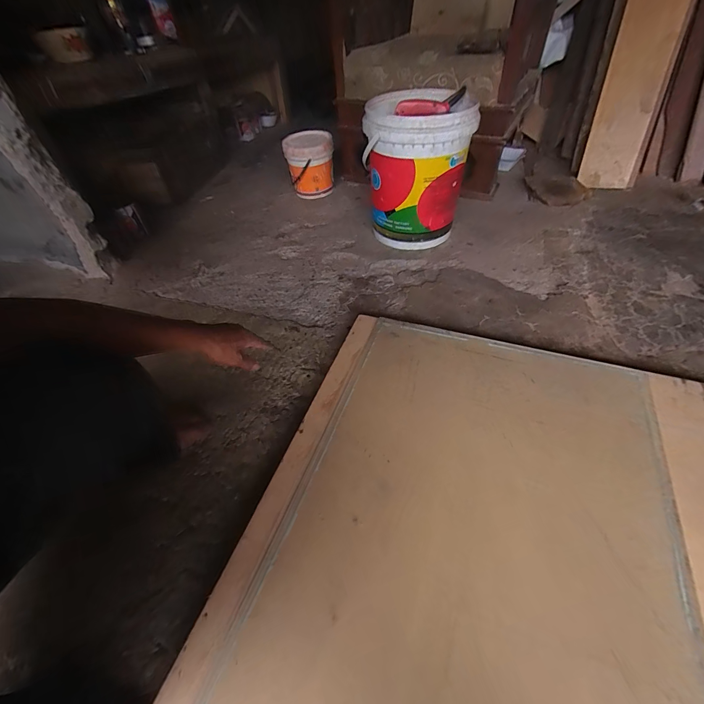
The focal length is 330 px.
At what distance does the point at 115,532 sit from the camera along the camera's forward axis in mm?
556

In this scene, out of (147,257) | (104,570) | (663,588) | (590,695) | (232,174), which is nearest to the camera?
(590,695)

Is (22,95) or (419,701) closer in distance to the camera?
(419,701)

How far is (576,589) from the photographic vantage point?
43.6 cm

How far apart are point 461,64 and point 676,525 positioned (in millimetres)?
1257

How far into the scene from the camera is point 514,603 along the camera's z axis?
0.432 metres

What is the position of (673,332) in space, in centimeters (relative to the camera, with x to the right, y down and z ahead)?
(75.4, -4.7, 77.7)

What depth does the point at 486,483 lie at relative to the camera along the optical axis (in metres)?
0.535

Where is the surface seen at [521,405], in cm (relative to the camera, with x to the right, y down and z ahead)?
(31.8, 9.9, 62.1)

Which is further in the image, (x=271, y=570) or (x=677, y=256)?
(x=677, y=256)

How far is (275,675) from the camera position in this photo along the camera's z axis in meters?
0.399

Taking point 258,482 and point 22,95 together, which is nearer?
point 258,482

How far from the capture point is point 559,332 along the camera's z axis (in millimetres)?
787

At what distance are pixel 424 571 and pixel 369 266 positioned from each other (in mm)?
820

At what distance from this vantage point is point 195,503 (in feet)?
1.919

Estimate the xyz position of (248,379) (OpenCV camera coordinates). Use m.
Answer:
(-0.235, 0.064, 0.757)

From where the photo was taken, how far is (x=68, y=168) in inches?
45.79

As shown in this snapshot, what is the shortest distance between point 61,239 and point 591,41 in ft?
6.616

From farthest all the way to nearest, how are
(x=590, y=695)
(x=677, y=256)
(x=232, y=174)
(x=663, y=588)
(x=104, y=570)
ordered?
(x=232, y=174)
(x=677, y=256)
(x=104, y=570)
(x=663, y=588)
(x=590, y=695)

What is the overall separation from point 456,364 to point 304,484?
382 millimetres

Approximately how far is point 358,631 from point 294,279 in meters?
0.842

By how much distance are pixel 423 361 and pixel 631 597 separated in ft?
1.488

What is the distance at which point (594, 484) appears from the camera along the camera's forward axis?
1.709 feet
